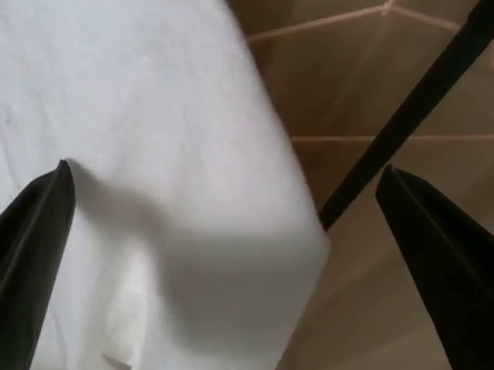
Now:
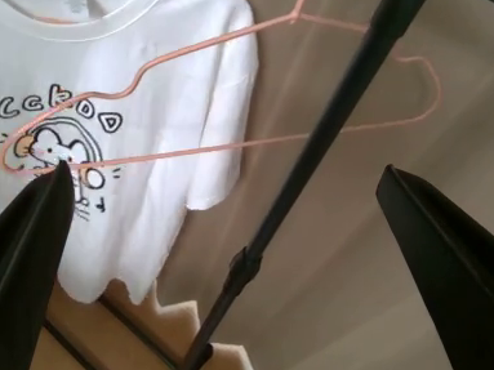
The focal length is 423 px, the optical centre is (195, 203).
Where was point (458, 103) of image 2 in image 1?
out of view
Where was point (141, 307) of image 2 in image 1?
hidden
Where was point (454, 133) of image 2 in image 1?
out of view
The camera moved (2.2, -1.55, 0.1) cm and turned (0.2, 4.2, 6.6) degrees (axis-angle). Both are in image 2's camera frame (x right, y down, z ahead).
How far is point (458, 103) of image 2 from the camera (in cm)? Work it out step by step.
Match in image 1: out of view, so can't triangulate
Depth by eye: about 48.0 cm
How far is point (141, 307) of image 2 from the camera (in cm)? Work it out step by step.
Match in image 1: hidden, so can't triangulate
Depth by eye: about 131.6 cm
